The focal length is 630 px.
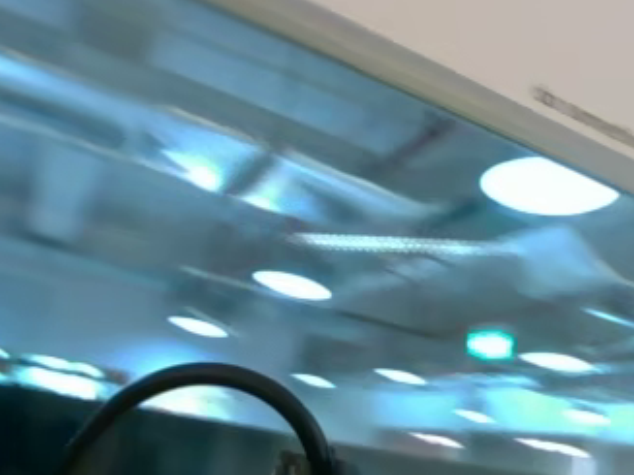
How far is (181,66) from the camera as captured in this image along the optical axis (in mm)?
1135

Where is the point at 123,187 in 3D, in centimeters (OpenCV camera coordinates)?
(-32.4, -8.4, 106.9)

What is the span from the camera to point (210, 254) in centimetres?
111.2

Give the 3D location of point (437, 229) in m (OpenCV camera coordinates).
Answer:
(0.252, -0.015, 1.317)

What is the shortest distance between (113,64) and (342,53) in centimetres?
40.2

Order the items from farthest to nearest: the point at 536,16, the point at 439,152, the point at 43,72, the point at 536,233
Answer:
the point at 536,233, the point at 439,152, the point at 536,16, the point at 43,72

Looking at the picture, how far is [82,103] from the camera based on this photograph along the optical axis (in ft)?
3.481

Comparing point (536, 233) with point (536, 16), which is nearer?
point (536, 16)

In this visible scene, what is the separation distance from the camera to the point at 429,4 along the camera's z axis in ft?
3.331

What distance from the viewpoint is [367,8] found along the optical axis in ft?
3.158

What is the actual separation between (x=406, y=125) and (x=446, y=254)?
0.283 meters

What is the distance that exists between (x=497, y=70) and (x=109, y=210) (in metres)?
0.685

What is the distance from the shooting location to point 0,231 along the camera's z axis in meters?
0.977

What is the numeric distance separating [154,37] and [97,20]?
0.309ft

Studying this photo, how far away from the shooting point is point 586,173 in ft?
3.805

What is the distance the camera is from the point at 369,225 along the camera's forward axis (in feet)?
4.106

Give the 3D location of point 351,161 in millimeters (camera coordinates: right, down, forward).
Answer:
(70, -149, 1257)

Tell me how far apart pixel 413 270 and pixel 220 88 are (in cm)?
51.5

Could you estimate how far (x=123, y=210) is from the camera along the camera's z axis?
1062mm

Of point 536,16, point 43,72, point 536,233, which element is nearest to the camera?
point 43,72

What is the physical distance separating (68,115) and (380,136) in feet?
1.922

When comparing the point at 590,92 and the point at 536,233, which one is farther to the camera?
the point at 536,233

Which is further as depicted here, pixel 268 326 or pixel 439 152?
pixel 439 152
